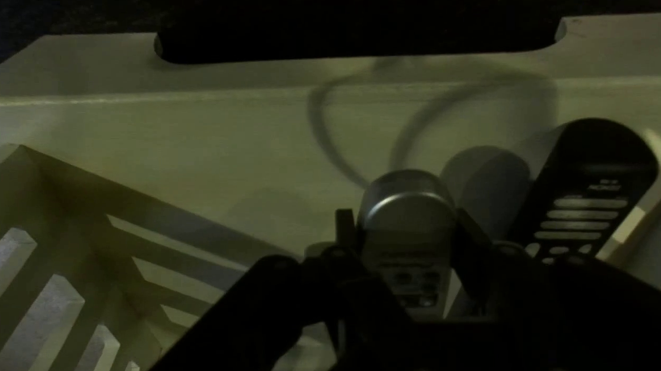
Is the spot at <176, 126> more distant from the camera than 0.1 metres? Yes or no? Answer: yes
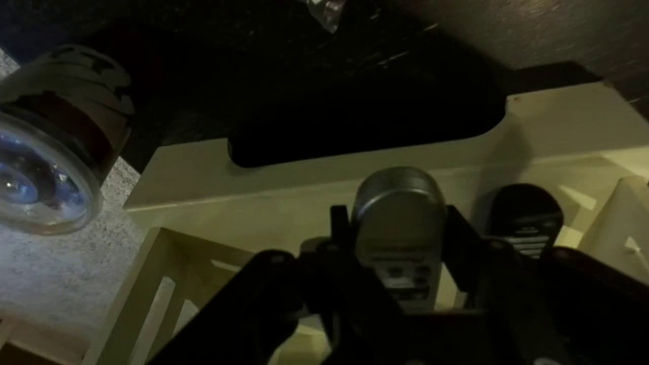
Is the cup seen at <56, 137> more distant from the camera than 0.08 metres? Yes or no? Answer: yes
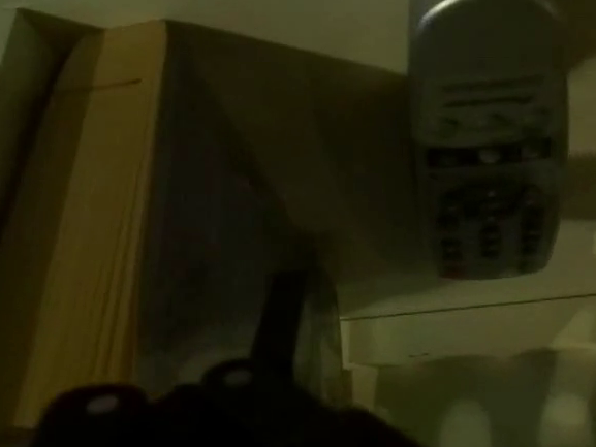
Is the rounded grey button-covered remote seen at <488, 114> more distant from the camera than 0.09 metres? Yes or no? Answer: yes
